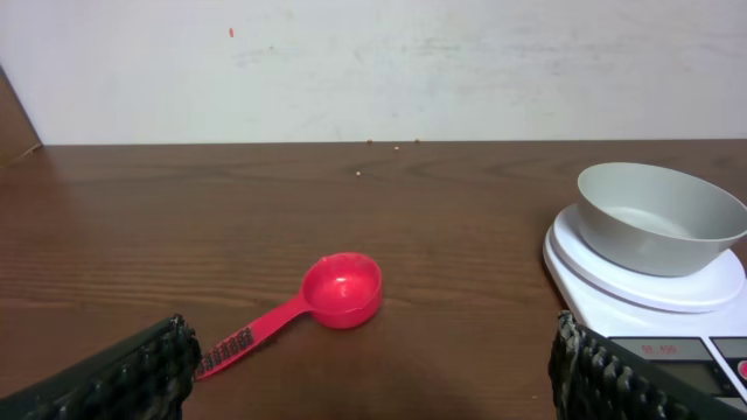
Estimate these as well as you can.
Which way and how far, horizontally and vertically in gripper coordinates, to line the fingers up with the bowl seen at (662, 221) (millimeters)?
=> 263 millimeters to the right; 88 millimeters down
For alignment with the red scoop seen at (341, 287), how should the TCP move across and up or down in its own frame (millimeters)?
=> 30 millimeters to the left; 131 millimeters down
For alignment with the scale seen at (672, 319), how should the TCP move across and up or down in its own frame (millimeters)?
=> 217 millimeters to the right; 119 millimeters down
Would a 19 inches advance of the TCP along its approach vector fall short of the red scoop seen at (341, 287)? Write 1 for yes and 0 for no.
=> 0
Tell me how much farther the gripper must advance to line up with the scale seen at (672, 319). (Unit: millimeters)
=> 141 millimeters
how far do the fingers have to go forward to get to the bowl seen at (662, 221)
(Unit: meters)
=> 0.235 meters
